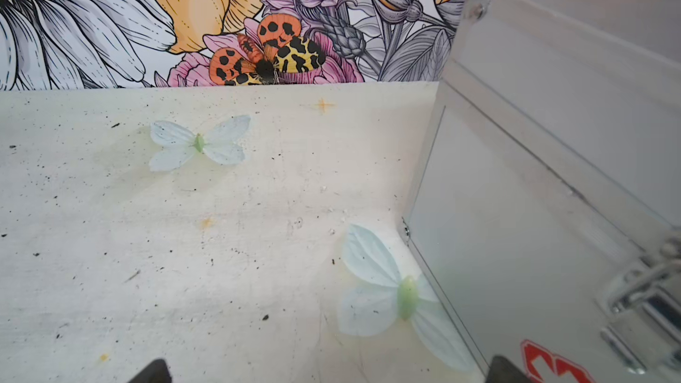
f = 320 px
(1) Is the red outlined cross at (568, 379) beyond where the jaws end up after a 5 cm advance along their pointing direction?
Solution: No
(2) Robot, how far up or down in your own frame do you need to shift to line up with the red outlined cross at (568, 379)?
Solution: Down: 3.3 cm
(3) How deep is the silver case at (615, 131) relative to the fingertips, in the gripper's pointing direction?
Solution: Approximately 3.2 cm
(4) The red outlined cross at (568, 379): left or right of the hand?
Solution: Right
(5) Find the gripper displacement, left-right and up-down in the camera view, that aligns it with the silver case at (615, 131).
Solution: Right: 8.7 cm; up: 6.0 cm
